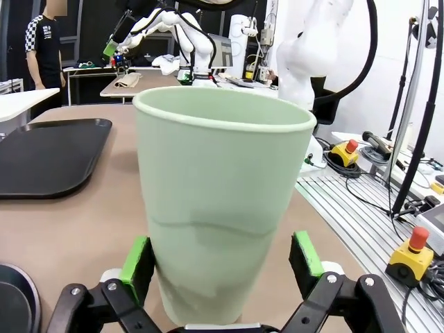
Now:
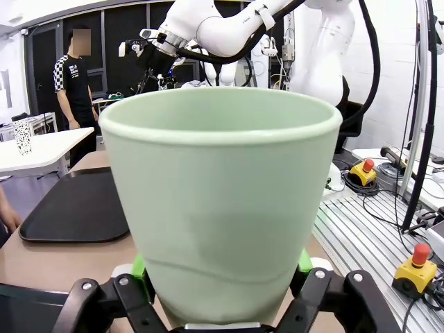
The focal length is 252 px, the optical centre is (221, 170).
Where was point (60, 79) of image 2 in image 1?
[32, 39]
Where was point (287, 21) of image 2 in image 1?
[270, 6]
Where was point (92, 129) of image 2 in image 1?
[58, 90]
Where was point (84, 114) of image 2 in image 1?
[52, 78]
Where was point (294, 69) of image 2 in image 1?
[271, 53]
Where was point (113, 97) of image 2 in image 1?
[83, 66]
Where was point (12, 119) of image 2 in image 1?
out of view
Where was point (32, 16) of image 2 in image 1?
out of view
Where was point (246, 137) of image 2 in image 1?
moved
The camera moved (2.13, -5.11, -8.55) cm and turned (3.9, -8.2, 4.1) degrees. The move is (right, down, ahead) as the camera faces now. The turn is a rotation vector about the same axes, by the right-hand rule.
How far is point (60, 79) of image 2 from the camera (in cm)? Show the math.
Match in image 1: (32, 39)
Lens distortion: too large to triangulate
Estimated depth ≈ 169.7 cm
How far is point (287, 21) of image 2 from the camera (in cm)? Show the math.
Match in image 1: (270, 6)
Lens distortion: too large to triangulate
Estimated depth ≈ 410.7 cm
